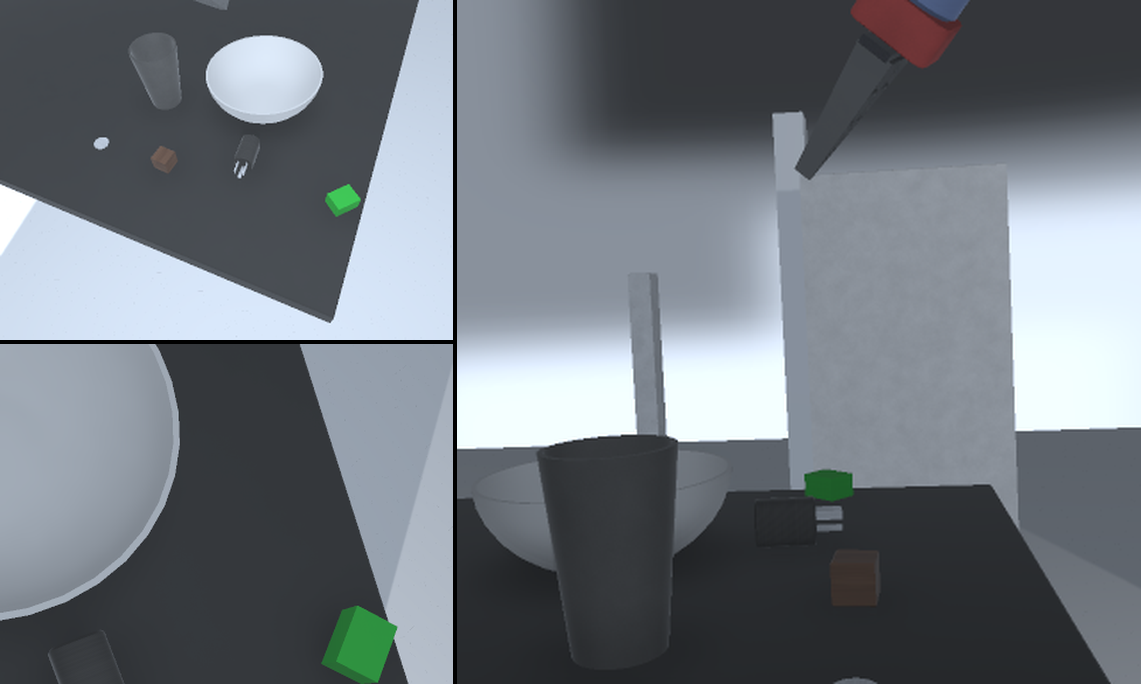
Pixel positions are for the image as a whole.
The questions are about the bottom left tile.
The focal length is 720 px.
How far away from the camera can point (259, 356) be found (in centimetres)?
43.4

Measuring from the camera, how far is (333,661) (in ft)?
1.251

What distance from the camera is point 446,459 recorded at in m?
1.298

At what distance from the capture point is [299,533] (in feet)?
1.352

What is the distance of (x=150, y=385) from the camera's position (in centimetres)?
35.7

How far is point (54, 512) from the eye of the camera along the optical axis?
370 mm

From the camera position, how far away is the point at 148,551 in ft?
1.263

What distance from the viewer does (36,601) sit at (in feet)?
1.040

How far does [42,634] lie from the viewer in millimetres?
359
